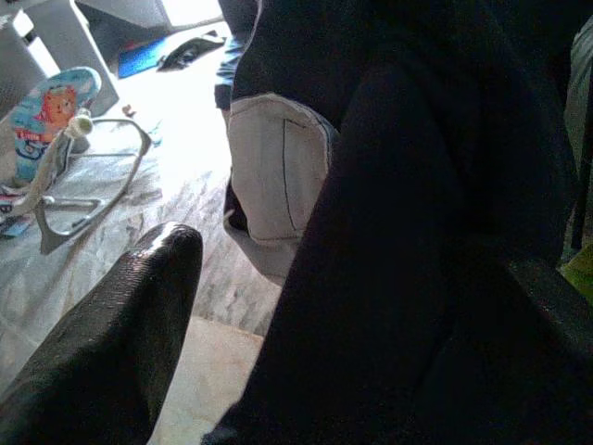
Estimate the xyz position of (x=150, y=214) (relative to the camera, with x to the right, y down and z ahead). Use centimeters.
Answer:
(-46.3, -1.9, 116.1)

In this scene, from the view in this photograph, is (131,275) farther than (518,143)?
No

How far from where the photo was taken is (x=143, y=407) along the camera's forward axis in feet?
0.223

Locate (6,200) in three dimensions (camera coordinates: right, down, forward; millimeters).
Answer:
(-843, -58, 1073)

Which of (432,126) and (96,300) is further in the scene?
(432,126)

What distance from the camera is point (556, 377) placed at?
0.060 m

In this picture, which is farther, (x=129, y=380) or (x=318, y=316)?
(x=318, y=316)

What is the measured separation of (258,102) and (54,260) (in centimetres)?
121.6

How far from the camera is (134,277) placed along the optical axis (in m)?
0.071

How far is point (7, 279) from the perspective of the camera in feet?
3.606

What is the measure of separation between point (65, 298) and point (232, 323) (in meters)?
0.495

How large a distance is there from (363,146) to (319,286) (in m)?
0.041

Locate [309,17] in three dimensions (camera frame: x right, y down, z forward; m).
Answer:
(0.004, -0.068, 0.124)

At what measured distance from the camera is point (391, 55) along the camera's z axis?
0.360 ft

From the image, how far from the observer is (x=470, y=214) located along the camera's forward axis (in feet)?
0.352

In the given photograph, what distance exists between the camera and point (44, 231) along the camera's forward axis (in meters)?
1.073

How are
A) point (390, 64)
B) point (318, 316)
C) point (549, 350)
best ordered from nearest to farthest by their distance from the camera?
point (549, 350), point (318, 316), point (390, 64)

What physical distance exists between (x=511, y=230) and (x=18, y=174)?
149.9 cm

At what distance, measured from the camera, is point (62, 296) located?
39.71 inches

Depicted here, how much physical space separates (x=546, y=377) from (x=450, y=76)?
76mm

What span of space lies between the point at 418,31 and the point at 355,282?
0.074 m

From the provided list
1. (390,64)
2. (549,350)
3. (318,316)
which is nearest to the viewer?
(549,350)

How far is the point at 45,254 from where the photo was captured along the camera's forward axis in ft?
3.527
